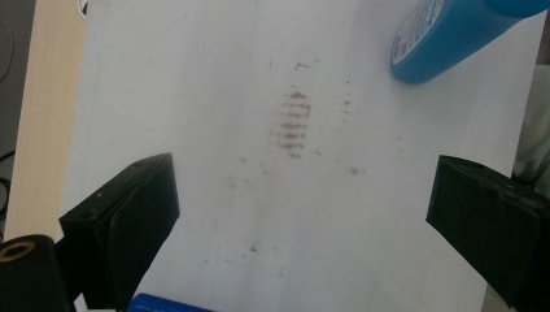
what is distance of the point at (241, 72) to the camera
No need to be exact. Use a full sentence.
The point at (241, 72) has a depth from the camera of 0.32 m.
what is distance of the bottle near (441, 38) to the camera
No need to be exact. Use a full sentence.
The bottle near (441, 38) has a depth from the camera of 0.20 m.
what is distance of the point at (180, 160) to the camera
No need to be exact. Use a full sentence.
The point at (180, 160) has a depth from the camera of 0.33 m.
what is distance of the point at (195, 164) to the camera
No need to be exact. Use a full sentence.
The point at (195, 164) has a depth from the camera of 0.33 m.
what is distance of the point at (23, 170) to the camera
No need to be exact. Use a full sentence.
The point at (23, 170) has a depth from the camera of 0.35 m.
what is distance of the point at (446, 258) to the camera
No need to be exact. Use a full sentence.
The point at (446, 258) has a depth from the camera of 0.31 m.
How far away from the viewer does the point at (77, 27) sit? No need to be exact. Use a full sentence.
Looking through the camera, the point at (77, 27) is about 0.34 m away.
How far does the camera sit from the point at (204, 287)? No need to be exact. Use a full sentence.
The point at (204, 287) lies at roughly 0.33 m from the camera.
